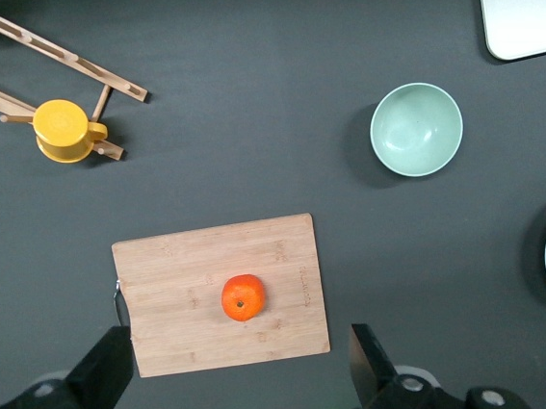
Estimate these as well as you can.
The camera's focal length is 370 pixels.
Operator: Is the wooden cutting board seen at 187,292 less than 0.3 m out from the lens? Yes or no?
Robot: No
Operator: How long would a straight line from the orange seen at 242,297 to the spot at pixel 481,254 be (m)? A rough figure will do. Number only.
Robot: 0.40
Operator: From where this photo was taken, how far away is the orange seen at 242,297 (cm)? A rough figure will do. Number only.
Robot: 56
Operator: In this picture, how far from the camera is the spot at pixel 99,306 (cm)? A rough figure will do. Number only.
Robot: 63
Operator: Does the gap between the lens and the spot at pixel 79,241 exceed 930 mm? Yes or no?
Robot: No
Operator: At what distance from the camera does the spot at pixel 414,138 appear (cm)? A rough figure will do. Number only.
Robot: 59
